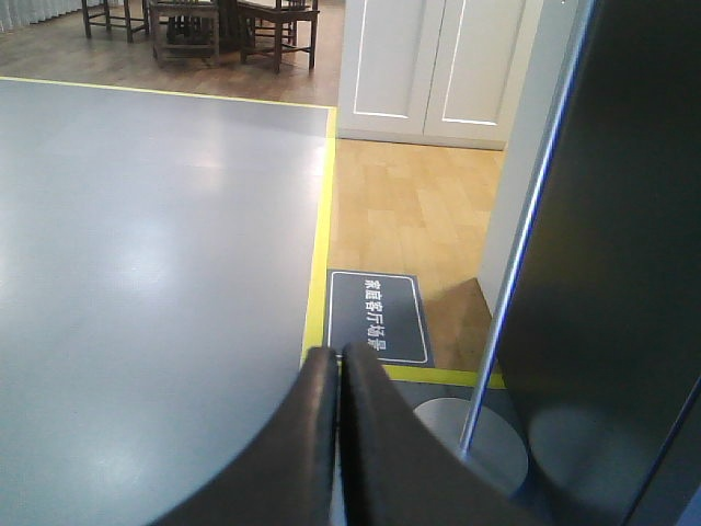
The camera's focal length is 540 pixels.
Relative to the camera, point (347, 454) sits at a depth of 10 cm.
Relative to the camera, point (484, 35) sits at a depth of 280 cm.
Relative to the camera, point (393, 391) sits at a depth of 9 cm.
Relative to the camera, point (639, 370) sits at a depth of 82 cm.
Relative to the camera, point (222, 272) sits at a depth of 181 cm.
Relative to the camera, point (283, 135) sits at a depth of 305 cm.
